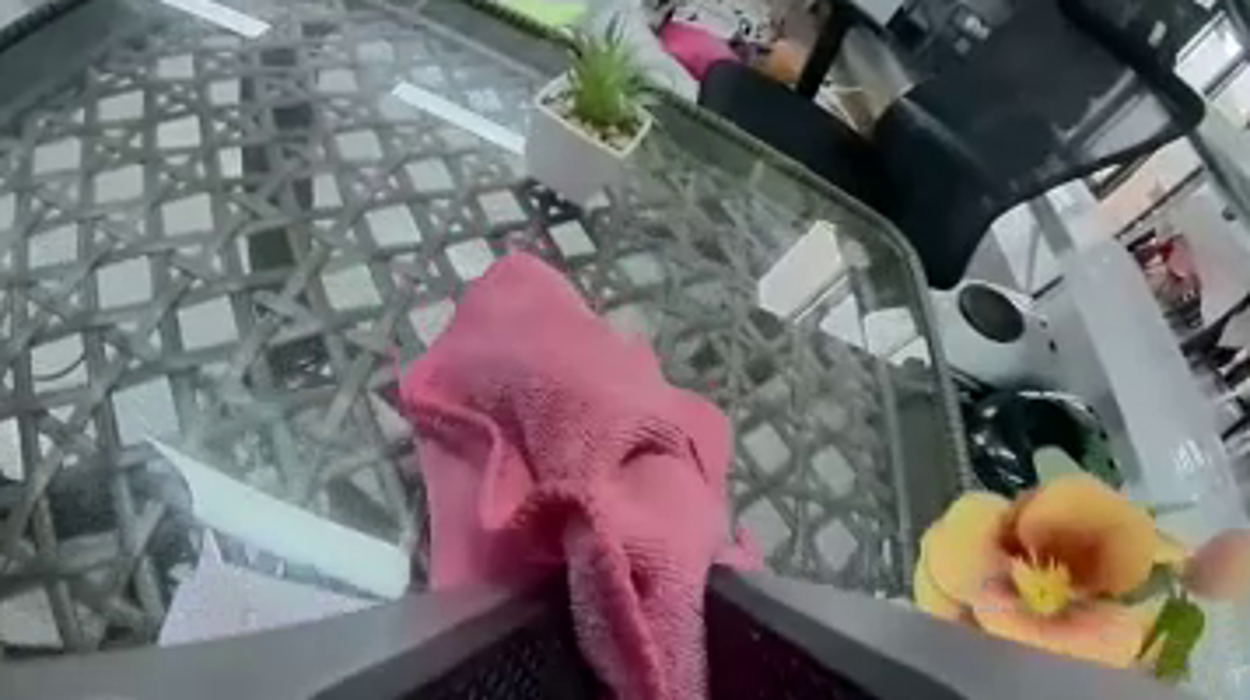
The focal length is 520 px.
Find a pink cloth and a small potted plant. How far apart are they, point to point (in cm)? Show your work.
Pink cloth: pixel (561, 453), depth ≈ 10.5 cm
Small potted plant: pixel (593, 117), depth ≈ 25.2 cm
Difference in the image plane ≈ 12.6 cm
Depth difference = 25.2 - 10.5 = 14.7 cm
Distance = √(difference in the image plane² + depth difference²) = √(12.6² + 14.7²) = 19.4 cm
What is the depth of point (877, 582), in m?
0.239
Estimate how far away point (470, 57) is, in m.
0.325
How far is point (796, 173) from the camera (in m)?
0.422
